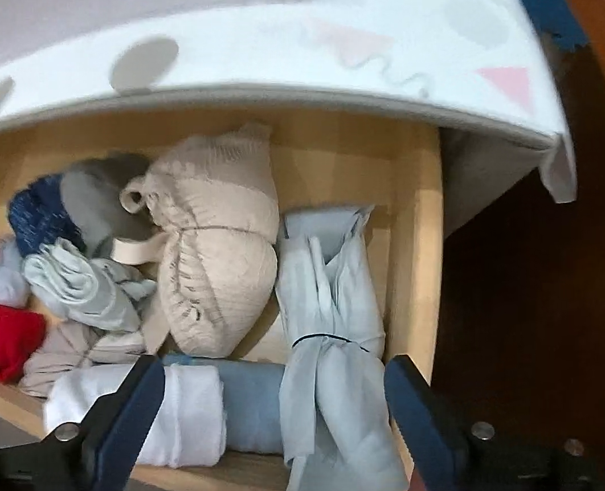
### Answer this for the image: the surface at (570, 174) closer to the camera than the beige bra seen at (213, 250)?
Yes

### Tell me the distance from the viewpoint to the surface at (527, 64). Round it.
11 cm

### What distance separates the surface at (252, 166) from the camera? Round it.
21 cm

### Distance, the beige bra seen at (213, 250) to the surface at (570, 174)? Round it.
18 cm

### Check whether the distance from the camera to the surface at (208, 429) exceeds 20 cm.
No

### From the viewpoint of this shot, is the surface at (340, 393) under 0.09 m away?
No

